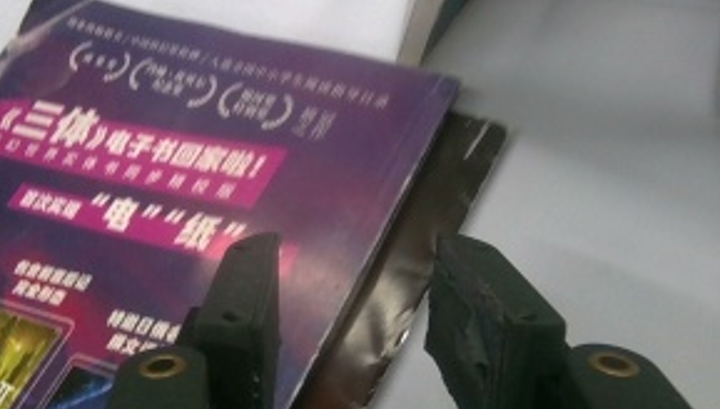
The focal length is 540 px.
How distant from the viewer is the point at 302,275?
0.153m

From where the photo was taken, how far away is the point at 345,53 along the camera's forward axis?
19.2 centimetres

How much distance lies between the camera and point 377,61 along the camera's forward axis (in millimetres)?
188

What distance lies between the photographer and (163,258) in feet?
0.531

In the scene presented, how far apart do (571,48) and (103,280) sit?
169 millimetres

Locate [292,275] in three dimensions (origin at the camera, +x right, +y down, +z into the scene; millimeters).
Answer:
(-19, 20, 153)

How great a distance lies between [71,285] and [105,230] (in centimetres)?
2.1

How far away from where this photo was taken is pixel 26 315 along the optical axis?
0.160m

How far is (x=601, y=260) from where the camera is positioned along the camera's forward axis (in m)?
0.150

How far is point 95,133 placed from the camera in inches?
7.64

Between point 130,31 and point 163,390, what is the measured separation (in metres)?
0.194

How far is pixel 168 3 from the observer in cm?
24.5

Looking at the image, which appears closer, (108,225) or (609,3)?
(108,225)

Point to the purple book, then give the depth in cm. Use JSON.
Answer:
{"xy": [103, 213], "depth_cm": 17.5}

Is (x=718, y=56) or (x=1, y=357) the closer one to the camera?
(x=1, y=357)

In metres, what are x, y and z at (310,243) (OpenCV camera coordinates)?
(-0.015, 0.011, 0.157)

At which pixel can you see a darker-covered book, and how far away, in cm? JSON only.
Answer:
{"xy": [404, 303], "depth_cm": 15.1}

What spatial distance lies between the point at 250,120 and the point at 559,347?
0.452 feet

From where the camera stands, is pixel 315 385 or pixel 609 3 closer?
pixel 315 385
